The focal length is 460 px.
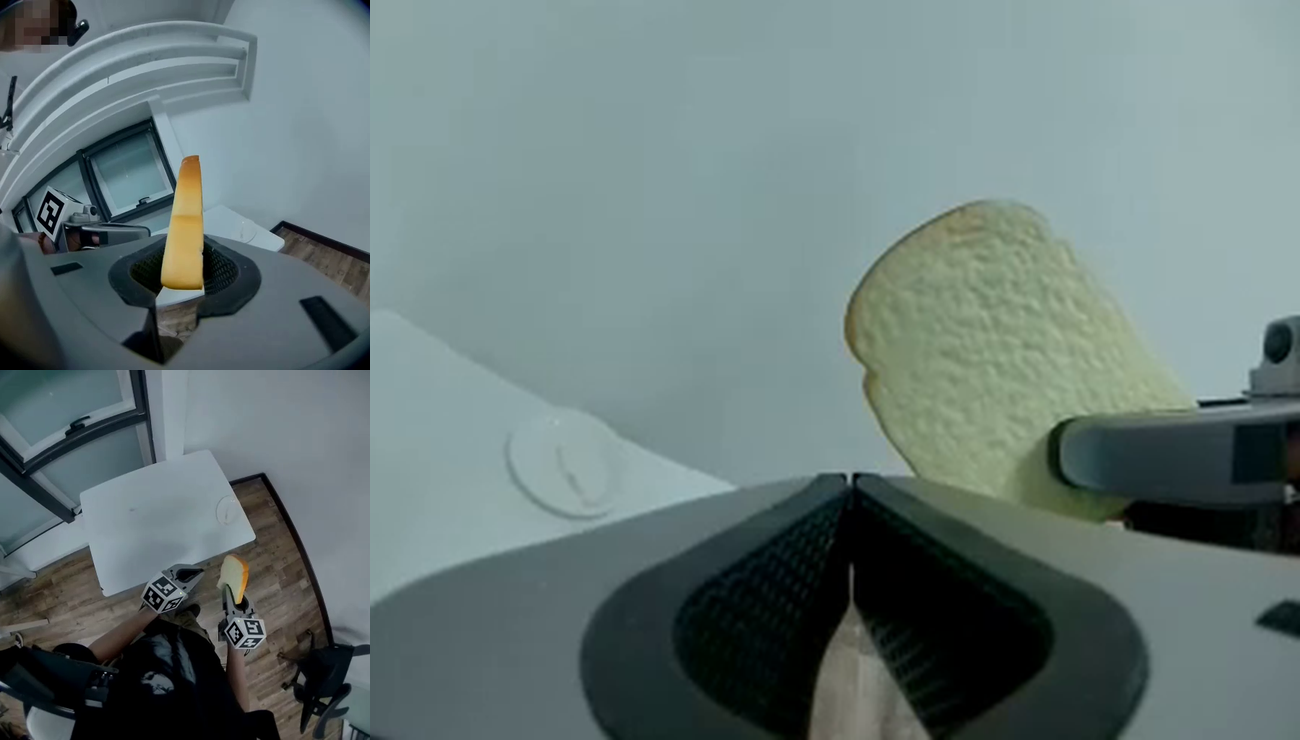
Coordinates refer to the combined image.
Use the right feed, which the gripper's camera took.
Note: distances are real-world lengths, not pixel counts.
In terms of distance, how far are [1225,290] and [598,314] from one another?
6.079 ft

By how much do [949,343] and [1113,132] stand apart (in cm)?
122.0

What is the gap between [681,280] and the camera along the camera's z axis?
4.061 feet

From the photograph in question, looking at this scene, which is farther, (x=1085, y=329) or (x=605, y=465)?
(x=605, y=465)

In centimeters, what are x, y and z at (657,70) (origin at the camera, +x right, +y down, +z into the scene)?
(-48.1, -75.9, 98.0)

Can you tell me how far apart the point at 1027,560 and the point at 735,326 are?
1.247m

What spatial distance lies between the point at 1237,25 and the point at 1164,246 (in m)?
0.723

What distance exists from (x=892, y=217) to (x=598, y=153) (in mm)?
746

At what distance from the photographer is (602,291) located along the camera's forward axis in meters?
1.243

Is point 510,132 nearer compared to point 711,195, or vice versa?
point 510,132

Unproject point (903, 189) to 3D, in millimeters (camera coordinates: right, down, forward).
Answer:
(176, -454, 1090)

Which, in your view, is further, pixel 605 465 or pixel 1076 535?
pixel 605 465

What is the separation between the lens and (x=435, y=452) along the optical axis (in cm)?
40.0

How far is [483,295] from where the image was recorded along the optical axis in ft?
2.556

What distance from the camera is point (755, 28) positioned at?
959 mm

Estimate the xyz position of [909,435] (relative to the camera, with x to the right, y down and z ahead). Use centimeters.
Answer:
(2.6, 2.4, 16.7)

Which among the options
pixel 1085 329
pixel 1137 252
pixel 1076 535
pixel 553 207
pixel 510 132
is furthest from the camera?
pixel 1137 252

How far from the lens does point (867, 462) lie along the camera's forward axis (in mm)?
1422

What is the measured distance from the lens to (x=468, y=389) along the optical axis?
1.651 ft

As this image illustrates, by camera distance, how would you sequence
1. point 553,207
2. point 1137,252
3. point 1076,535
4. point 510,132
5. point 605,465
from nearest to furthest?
point 1076,535 → point 605,465 → point 510,132 → point 553,207 → point 1137,252

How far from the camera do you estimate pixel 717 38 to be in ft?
3.198

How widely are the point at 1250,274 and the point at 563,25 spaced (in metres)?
1.857

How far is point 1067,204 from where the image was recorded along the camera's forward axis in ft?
3.484
